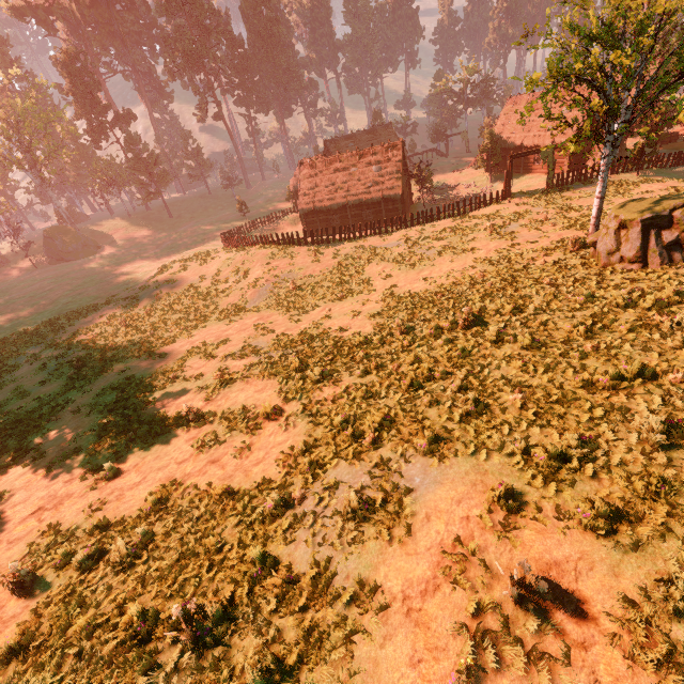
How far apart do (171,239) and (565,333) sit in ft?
183

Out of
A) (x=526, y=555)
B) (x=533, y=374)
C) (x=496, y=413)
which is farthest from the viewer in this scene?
(x=533, y=374)

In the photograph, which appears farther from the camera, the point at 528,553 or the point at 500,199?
the point at 500,199

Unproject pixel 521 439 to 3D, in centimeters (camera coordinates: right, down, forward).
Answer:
(374, 204, 714)

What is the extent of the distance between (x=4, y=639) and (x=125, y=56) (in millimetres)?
93372

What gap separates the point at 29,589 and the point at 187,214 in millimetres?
66018

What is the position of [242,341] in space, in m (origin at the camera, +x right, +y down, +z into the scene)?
(-5.57, -0.03, 19.05)

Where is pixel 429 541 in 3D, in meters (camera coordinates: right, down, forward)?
(1.49, 3.41, 5.85)

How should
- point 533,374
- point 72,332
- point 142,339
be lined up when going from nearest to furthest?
point 533,374, point 142,339, point 72,332

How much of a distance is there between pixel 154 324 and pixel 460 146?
72.0 m

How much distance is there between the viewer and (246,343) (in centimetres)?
1869

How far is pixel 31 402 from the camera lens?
17.9 metres

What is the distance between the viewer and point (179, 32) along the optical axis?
57.8 metres

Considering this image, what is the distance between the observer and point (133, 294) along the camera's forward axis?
30.8 metres

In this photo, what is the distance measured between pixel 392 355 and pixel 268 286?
47.9 feet

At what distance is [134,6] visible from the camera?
64688 mm

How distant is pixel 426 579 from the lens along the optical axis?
5332mm

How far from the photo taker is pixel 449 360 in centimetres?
1116

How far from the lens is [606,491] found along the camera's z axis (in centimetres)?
563

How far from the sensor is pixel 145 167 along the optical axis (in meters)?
57.9

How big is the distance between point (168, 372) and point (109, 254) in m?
44.4

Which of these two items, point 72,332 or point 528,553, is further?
point 72,332

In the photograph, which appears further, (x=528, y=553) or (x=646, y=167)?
(x=646, y=167)
